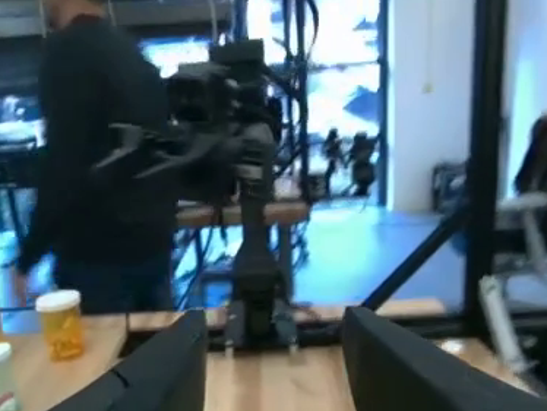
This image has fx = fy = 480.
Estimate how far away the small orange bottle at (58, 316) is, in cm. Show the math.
Real size ≈ 7.4 cm
Opposite edges: (56, 292), (63, 360)
Size in pixels = √((63 - 56)² + (360 - 292)²) = 68 px
Depth = focal length · real size / size in pixels = 480 · 7.4 / 68 = 52.2 cm
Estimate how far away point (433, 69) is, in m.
4.478
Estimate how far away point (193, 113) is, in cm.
43.1
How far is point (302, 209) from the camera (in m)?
2.102
